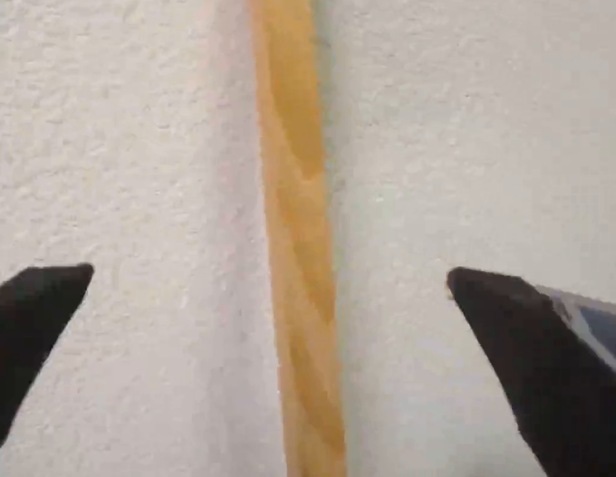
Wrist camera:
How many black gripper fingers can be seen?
Two black gripper fingers can be seen.
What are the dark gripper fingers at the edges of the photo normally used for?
They are used for grasping and holding objects.
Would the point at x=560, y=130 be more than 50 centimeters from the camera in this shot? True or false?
False
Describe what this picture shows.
A yellowish-brown strip with a wood-like grain runs from top to bottom in front of a rough white surface, with a black gripper finger on each side.
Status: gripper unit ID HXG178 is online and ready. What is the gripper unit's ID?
The gripper unit's ID is HXG178.
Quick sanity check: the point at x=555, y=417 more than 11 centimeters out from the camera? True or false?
False
